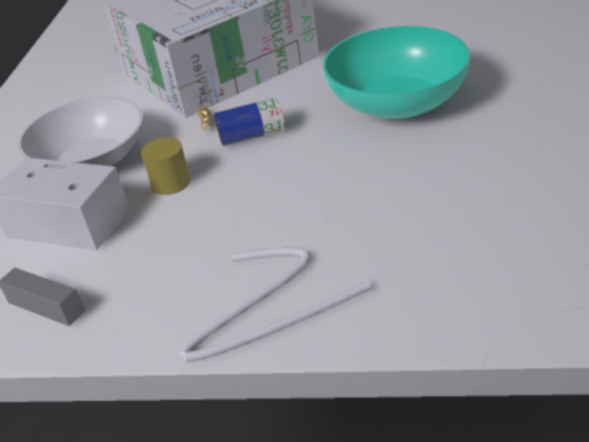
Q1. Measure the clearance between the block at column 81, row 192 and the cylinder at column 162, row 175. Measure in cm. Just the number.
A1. 2.9

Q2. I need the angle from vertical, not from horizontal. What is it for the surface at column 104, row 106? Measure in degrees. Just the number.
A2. 27

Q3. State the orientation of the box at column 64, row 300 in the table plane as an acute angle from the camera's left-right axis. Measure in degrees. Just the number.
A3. 30

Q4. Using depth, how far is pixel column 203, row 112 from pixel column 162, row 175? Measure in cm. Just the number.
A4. 12.5

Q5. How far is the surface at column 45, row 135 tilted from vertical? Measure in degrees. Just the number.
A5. 35

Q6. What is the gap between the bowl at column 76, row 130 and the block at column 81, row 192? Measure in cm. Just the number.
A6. 0.7

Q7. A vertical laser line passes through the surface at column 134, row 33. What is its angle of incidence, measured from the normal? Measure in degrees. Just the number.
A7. 90

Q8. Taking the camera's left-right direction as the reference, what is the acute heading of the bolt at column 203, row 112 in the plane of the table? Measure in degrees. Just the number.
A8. 82

